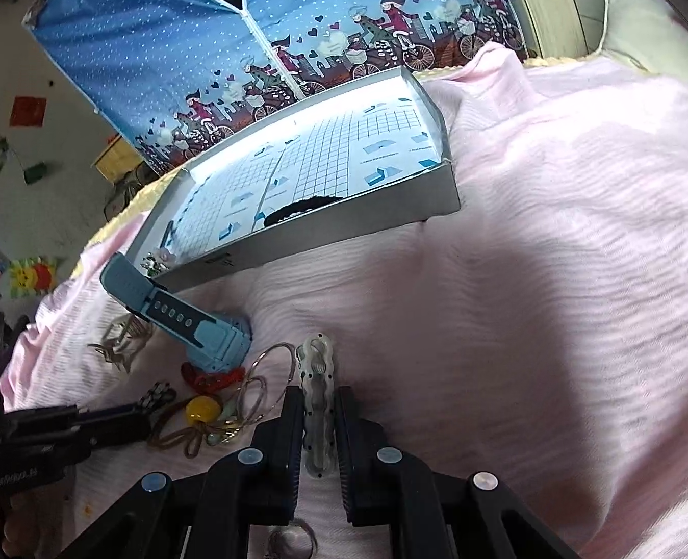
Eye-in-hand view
I need to know: is point (296, 407) over 4 cm from the camera? Return a boolean.
Answer:
True
I'd like to know which is nearer the camera: point (131, 118) or point (204, 303).
Answer:
Point (204, 303).
Estimate the real-world distance between point (450, 250) and point (204, 303).
Answer:
18 cm.
how far away is point (358, 107) from the camera in this shot
Answer:
33 cm.
how far away is point (450, 250) from the camera in this shot
Answer:
15 cm.
